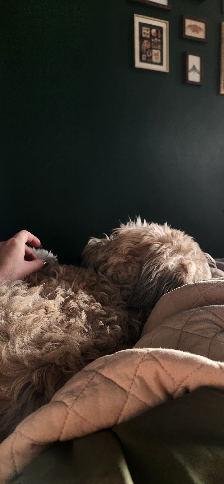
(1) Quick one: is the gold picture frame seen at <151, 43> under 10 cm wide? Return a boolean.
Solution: false
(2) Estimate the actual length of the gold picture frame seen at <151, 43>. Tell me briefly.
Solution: Roughly 30 cm at its longest.
